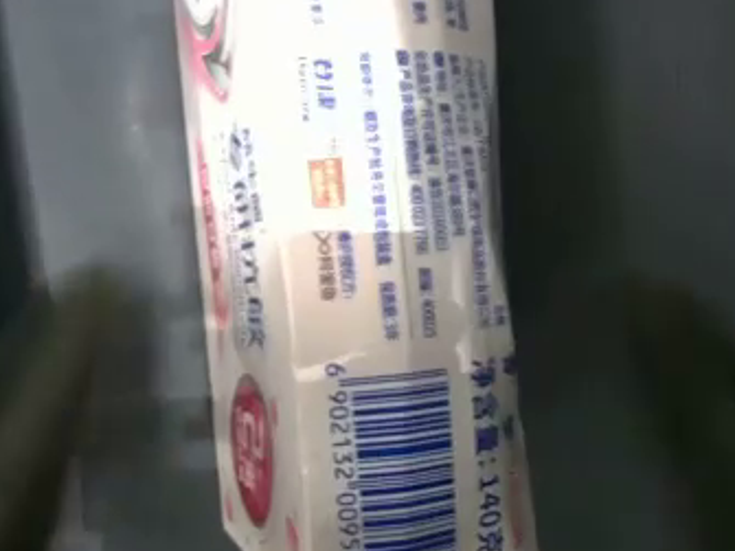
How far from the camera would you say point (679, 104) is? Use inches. 9.1 inches
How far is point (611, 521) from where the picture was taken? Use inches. 8.1 inches
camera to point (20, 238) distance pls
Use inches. 5.9 inches
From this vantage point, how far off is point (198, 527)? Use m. 0.159 metres
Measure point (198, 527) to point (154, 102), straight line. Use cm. 9.8 centimetres
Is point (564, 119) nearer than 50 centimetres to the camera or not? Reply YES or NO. YES
